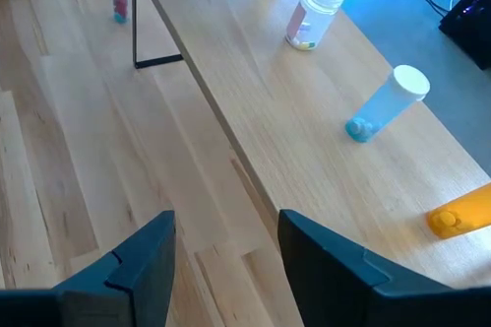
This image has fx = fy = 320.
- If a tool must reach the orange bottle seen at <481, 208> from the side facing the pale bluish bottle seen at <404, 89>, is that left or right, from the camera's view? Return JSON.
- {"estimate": "left"}
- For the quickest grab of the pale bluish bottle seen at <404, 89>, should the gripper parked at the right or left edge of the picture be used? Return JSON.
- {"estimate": "right"}
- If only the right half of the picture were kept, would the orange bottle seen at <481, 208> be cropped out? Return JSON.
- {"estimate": "no"}
